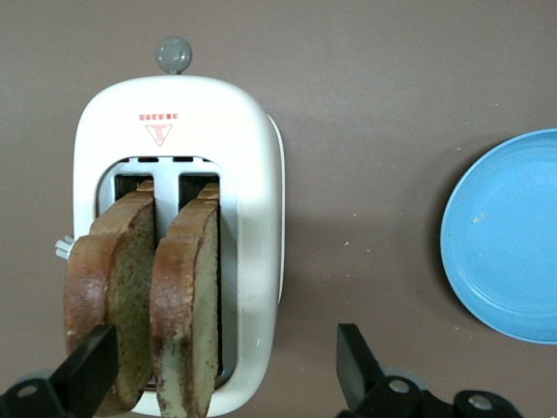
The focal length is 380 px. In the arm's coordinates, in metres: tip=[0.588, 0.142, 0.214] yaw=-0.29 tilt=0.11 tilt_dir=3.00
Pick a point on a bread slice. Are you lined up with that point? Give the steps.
Bread slice: pixel (184, 280)
Spot straight below the gripper: (246, 280)
Gap right in the picture ≈ -0.019 m
Gap up in the picture ≈ 0.024 m
Picture right, in the arm's axes = (cos(yaw), sin(yaw)) = (cos(-0.29), sin(-0.29)) = (0.958, -0.286)
Picture up, in the arm's axes = (-sin(yaw), cos(yaw)) = (0.286, 0.958)
Move = gap right * picture right + gap up * picture up = -0.019 * (0.958, -0.286) + 0.024 * (0.286, 0.958) = (-0.011, 0.028) m
Target = tip + move = (0.588, 0.142) + (-0.011, 0.028) = (0.577, 0.170) m
Distance to move = sqrt((-0.011)^2 + 0.028^2) = 0.030 m
Lined up (within 0.02 m)? 0.030 >= 0.02, so no
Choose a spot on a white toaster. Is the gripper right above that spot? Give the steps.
White toaster: pixel (184, 132)
Spot straight below the gripper: (246, 280)
Gap right in the picture ≈ -0.035 m
Gap up in the picture ≈ 0.091 m
Picture right, in the arm's axes = (cos(yaw), sin(yaw)) = (cos(-0.29), sin(-0.29)) = (0.958, -0.286)
Picture up, in the arm's axes = (-sin(yaw), cos(yaw)) = (0.286, 0.958)
Move = gap right * picture right + gap up * picture up = -0.035 * (0.958, -0.286) + 0.091 * (0.286, 0.958) = (-0.008, 0.097) m
Target = tip + move = (0.588, 0.142) + (-0.008, 0.097) = (0.580, 0.239) m
Distance to move = sqrt((-0.008)^2 + 0.097^2) = 0.097 m
Lined up (within 0.02 m)? 0.097 >= 0.02, so no
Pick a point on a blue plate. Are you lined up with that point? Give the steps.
Blue plate: pixel (500, 217)
Spot straight below the gripper: (246, 280)
Gap right in the picture ≈ 0.225 m
Gap up in the picture ≈ 0.012 m
Picture right, in the arm's axes = (cos(yaw), sin(yaw)) = (cos(-0.29), sin(-0.29)) = (0.958, -0.286)
Picture up, in the arm's axes = (-sin(yaw), cos(yaw)) = (0.286, 0.958)
Move = gap right * picture right + gap up * picture up = 0.225 * (0.958, -0.286) + 0.012 * (0.286, 0.958) = (0.219, -0.053) m
Target = tip + move = (0.588, 0.142) + (0.219, -0.053) = (0.807, 0.089) m
Distance to move = sqrt(0.219^2 + (-0.053)^2) = 0.225 m
Lined up (within 0.02 m)? 0.225 >= 0.02, so no
